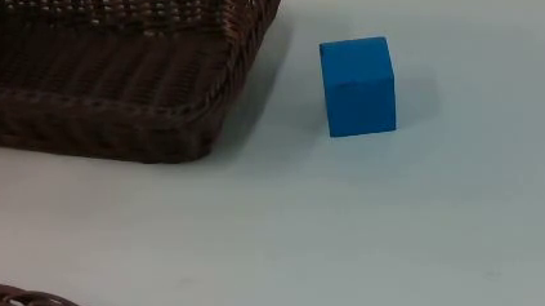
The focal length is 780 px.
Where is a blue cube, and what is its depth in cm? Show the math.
Position in the image: (360, 85)
Edge pixels: (354, 40), (365, 133)
Span in the image = sqrt((365 - 354)^2 + (133 - 40)^2) = 94 px
Actual span ≈ 6.8 cm
Depth = focal length * actual span / span in the image = 780 * 6.8 / 94 = 56.4 cm
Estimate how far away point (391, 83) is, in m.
0.55
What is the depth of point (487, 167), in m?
0.55
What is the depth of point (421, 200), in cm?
53.5
